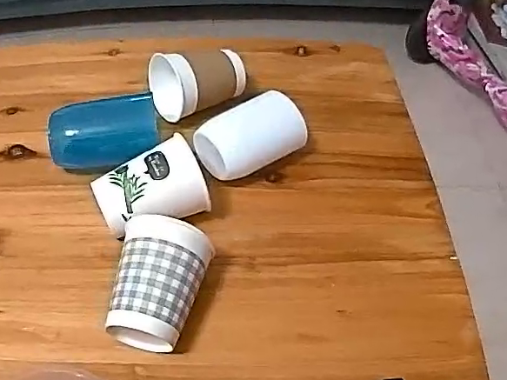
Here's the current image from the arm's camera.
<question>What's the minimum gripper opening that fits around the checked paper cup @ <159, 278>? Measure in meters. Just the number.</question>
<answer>0.060</answer>
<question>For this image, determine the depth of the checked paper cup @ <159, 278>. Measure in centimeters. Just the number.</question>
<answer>37.2</answer>
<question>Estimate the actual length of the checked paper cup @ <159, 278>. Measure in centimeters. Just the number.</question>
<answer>10.1</answer>
